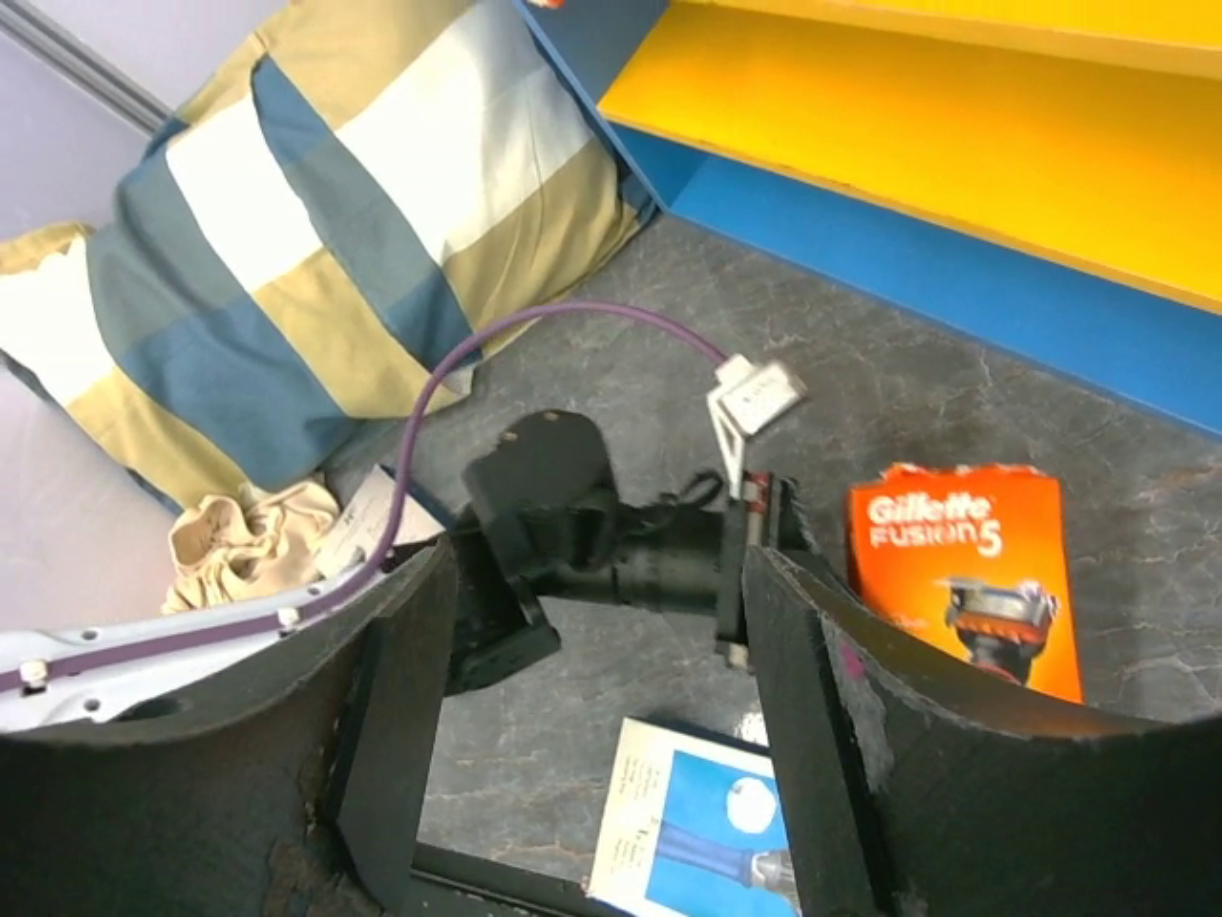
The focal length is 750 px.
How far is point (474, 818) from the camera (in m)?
0.571
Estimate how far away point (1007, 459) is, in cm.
47.0
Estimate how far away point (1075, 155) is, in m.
0.369
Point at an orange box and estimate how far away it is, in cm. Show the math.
Location: (957, 553)
Edge pixels: (852, 583), (1068, 583)
Span in pixels = 1068 − 852 = 216 px
Physical span ≈ 10.3 cm
Distance = focal length × physical span / span in pixels = 750 × 10.3 / 216 = 35.8 cm
